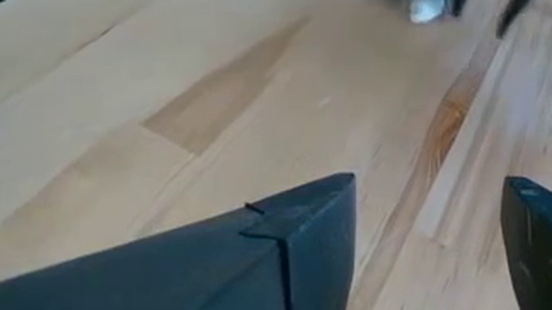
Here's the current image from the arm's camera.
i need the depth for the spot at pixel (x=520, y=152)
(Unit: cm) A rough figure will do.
27 centimetres
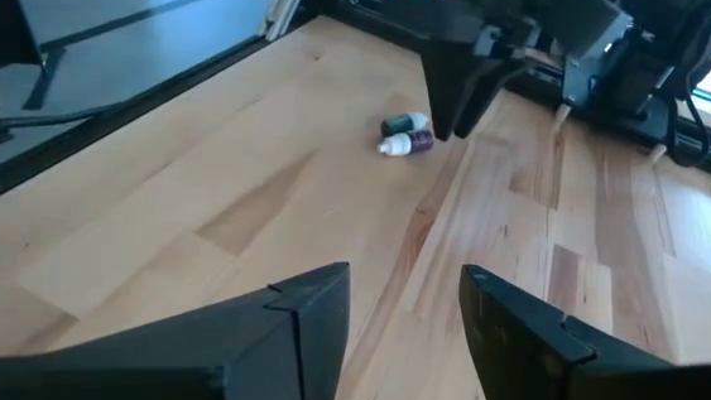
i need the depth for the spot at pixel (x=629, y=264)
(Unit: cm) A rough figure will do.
30 centimetres
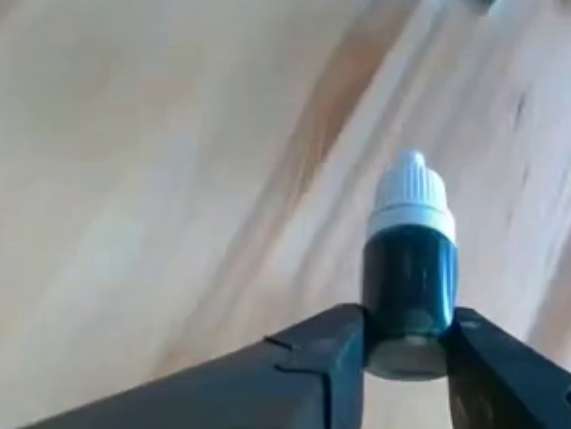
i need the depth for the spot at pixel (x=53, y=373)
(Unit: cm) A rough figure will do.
15 centimetres
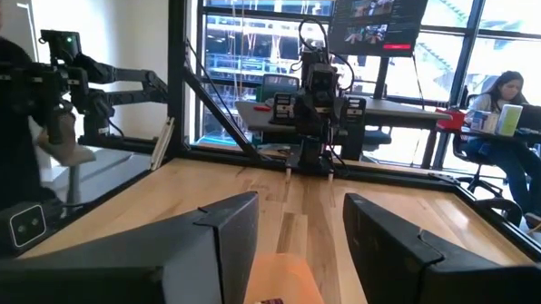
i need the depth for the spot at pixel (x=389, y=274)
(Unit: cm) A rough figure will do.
7 centimetres
